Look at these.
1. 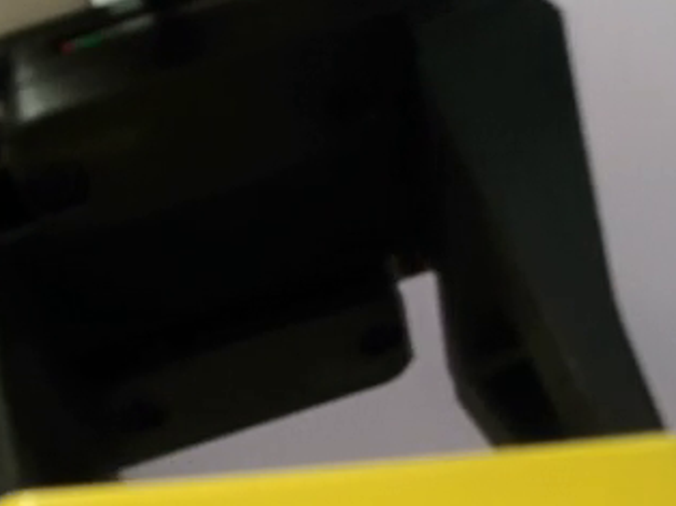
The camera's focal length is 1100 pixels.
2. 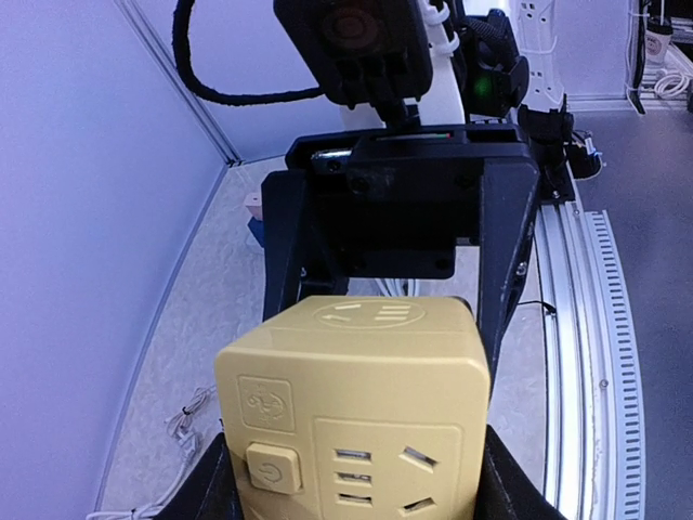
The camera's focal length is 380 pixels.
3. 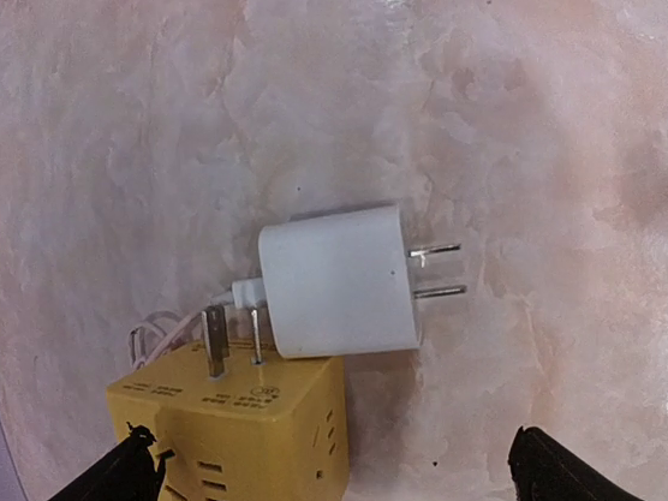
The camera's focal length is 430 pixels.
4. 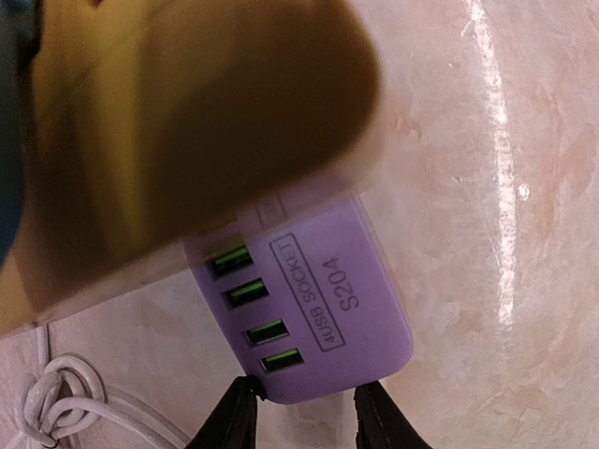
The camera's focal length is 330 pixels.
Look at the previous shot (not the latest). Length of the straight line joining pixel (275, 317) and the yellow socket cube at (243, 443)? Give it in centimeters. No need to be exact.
4 cm
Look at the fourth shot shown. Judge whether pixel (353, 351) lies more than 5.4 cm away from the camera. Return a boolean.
True
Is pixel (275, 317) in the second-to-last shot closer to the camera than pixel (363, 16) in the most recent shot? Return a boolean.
False
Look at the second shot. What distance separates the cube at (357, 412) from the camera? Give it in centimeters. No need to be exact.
7 cm
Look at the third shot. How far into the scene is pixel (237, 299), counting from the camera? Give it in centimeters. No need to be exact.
14 cm
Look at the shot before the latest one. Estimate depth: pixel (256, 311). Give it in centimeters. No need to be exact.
14 cm
